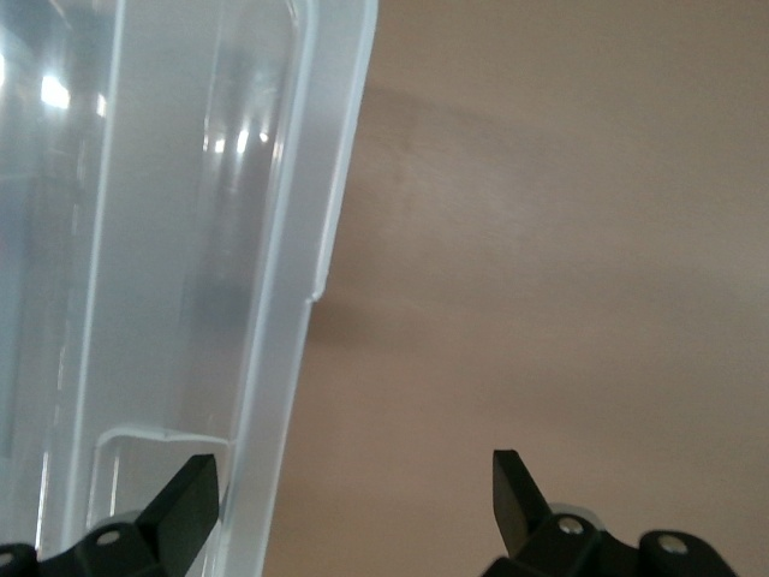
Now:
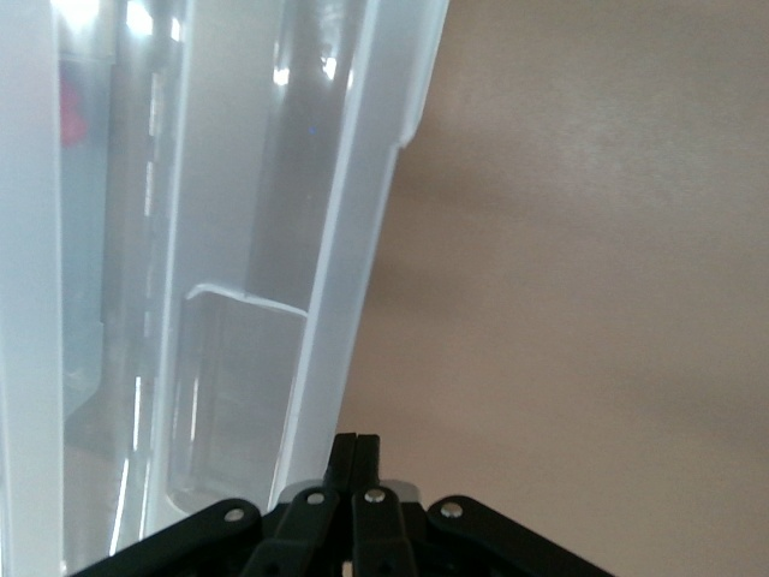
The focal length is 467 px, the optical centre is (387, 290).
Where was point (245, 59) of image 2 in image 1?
[195, 175]
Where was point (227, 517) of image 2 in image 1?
on the gripper
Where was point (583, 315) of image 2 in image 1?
[521, 387]
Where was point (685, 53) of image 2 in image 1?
[580, 175]
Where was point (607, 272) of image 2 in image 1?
[538, 349]
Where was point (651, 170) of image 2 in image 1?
[564, 263]
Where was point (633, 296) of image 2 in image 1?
[559, 366]
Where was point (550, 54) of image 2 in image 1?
[481, 174]
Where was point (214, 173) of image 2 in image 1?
[161, 288]
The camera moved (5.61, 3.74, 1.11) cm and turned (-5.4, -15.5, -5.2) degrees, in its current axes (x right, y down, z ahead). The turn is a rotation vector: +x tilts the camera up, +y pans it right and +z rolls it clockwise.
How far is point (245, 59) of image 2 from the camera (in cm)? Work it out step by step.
Match in image 1: (195, 175)
Lens distortion: small
Corrected for the turn = (195, 175) rotated by (5.4, 15.5, 5.2) degrees = (340, 126)
Shift in x = 340 - 245 = 95 px
Pixels from centre = 340 - 387 = -47 px
Depth = (focal length * move right - pixels from centre * move ahead) / shift = (467 * 5.61 - (-47) * 1.11) / 95 = (2619.87 - (-52.17)) / 95 = 2672.04 / 95 = 28.1 cm
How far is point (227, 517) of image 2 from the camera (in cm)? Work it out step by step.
Match in image 1: it moves with the camera, so can't triangulate
Estimated depth ≈ 10.7 cm
